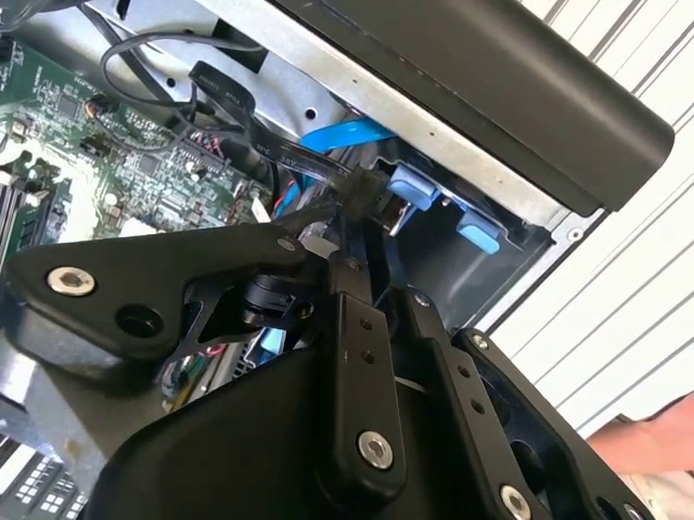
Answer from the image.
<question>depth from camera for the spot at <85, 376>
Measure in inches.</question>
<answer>approx. 2.6 in</answer>
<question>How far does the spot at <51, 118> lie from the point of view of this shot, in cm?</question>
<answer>approx. 28.8 cm</answer>
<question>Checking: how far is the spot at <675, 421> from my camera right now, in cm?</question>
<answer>approx. 54.5 cm</answer>
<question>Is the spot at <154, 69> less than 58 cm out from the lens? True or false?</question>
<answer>true</answer>
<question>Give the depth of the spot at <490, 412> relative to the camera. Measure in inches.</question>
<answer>approx. 3.4 in</answer>
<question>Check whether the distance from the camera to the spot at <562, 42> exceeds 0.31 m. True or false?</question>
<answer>false</answer>
